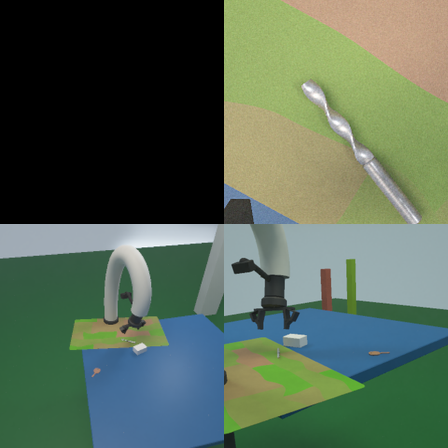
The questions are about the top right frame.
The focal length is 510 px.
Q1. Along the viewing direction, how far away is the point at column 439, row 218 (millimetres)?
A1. 218 millimetres.

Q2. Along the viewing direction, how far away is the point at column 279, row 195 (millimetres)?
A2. 227 millimetres.

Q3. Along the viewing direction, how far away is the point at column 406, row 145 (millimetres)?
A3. 213 millimetres.

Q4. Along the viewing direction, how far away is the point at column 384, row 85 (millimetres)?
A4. 209 millimetres.

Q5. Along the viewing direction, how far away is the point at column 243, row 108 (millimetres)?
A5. 221 millimetres.

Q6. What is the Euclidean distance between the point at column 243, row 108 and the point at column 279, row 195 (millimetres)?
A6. 42 millimetres.

